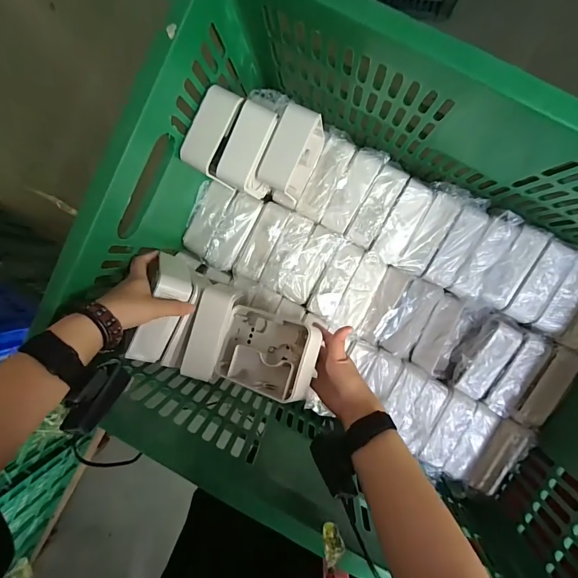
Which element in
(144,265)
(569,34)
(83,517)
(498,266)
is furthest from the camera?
(83,517)

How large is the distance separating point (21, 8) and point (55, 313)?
1.20 m

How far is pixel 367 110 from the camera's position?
43.8 centimetres

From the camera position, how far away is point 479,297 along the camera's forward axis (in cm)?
51.5

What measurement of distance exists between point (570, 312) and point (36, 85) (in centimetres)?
152.5

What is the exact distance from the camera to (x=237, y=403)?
1.659 feet

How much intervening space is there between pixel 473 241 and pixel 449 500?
40.4 cm

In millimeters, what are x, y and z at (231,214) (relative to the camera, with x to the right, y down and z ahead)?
(-89, -115, 532)

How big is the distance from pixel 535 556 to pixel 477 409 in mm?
180

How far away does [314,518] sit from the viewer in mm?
366

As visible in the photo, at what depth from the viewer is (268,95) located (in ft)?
1.66

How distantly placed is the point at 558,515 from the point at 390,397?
0.782 feet

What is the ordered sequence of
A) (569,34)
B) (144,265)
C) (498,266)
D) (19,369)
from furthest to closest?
(569,34) > (498,266) > (144,265) > (19,369)

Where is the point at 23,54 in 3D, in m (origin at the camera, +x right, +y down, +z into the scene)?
(-0.815, -0.721, 1.060)

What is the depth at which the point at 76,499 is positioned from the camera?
1.22m

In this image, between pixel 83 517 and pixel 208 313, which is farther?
pixel 83 517

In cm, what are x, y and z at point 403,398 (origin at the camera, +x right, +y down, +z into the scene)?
(17.7, 16.8, 53.4)

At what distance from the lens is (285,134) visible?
1.298ft

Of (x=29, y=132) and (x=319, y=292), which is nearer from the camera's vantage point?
(x=319, y=292)

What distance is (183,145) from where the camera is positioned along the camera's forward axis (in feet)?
1.32

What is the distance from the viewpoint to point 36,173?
3.878 ft

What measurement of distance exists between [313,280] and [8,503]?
94.2 cm

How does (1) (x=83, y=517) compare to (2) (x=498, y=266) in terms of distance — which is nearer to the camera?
(2) (x=498, y=266)
